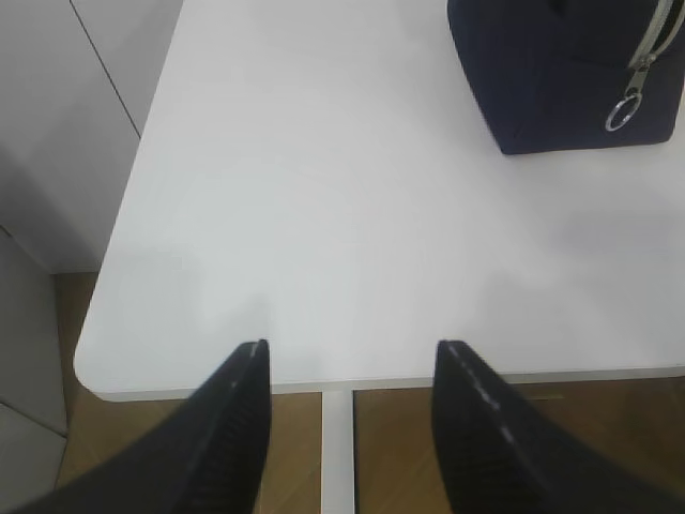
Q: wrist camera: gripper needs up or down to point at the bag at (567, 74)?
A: Up.
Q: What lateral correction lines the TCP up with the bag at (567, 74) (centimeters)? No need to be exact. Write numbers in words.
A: Right by thirteen centimetres.
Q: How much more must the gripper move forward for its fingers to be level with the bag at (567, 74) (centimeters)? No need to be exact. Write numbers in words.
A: Twenty-four centimetres.
